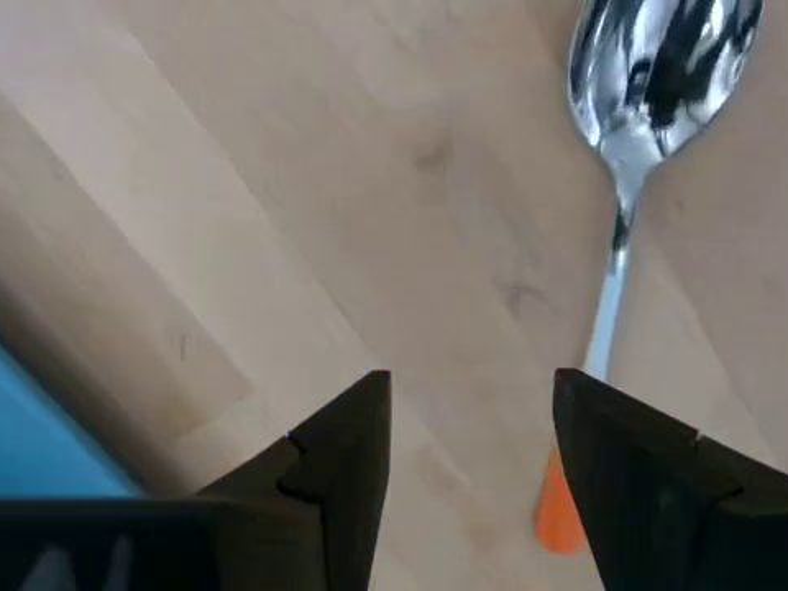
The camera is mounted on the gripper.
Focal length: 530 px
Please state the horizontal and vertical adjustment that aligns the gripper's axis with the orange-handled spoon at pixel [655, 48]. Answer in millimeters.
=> In the end effector's frame, pointing the fingers straight at the orange-handled spoon at pixel [655, 48] calls for a shift of 44 millimeters right and 67 millimeters up.
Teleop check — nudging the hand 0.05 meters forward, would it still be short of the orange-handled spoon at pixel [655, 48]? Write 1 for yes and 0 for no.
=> 0
